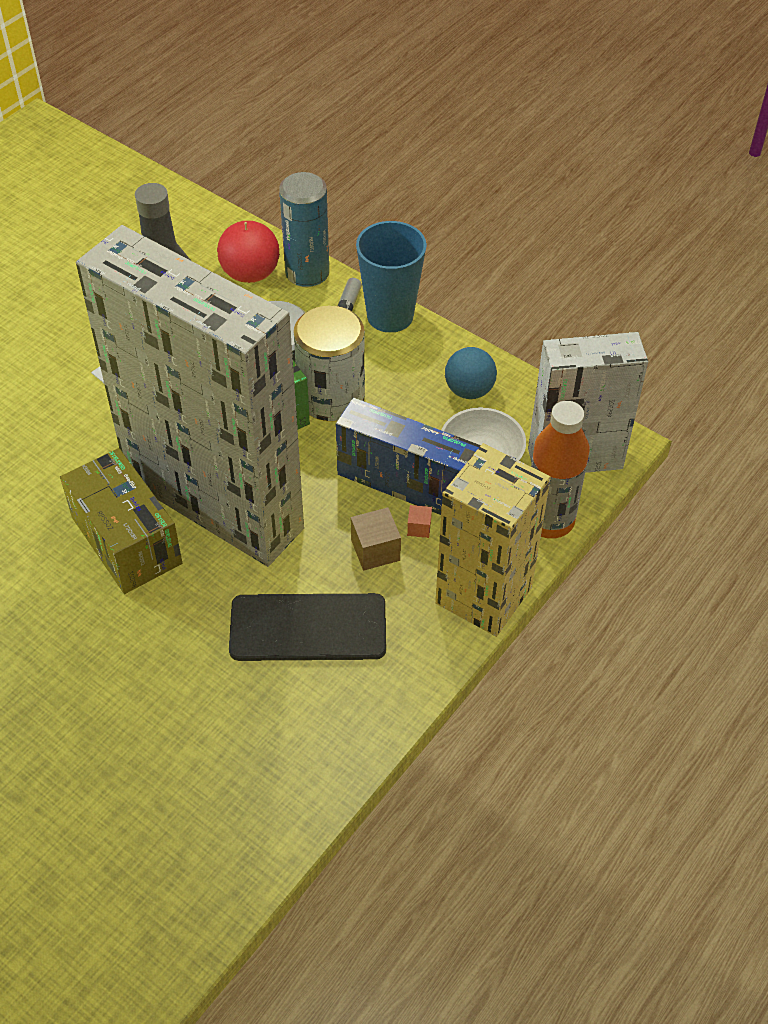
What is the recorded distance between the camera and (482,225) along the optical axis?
2994 millimetres

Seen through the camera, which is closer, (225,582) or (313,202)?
(225,582)

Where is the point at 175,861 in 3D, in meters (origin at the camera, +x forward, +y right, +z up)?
(1.164, -0.181, -0.303)

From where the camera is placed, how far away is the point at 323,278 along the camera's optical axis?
1591mm

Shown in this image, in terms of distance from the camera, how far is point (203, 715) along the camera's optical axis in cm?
125.0

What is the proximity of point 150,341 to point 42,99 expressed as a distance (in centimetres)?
79.9

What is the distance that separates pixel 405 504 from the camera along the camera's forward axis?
1.401 meters

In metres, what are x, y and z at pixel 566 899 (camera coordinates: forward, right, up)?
(2.063, 0.280, -0.595)

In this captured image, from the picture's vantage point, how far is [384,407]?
1.482m

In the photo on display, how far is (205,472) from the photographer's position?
1.293 m

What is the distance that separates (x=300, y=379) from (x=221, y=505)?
173mm

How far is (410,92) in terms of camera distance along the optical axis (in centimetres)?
328.5

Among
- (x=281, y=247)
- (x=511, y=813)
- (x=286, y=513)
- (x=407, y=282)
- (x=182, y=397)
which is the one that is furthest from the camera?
(x=511, y=813)

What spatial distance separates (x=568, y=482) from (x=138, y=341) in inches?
16.91

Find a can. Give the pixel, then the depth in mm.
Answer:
(331, 359), 1386 mm

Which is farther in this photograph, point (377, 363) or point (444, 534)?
point (377, 363)

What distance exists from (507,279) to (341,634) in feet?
5.701

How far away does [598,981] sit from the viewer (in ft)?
6.522
